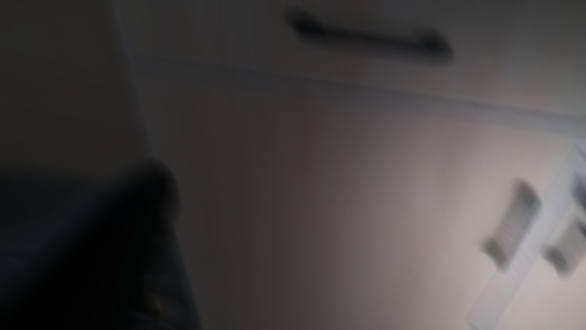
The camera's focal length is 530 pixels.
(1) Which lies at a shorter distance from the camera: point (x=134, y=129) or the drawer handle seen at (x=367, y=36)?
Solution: the drawer handle seen at (x=367, y=36)
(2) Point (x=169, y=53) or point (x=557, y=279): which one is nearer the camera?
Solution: point (x=169, y=53)
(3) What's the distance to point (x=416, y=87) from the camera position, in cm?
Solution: around 45.8cm
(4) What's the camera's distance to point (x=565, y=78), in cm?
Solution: around 42.1cm
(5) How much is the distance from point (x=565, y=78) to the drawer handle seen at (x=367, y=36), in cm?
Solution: around 16.4cm
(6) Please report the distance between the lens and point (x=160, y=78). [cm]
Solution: around 50.4cm
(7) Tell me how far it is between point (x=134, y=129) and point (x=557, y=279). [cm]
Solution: around 94.5cm
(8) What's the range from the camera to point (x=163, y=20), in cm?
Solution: around 45.9cm
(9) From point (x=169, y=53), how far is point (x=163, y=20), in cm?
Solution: around 3.3cm
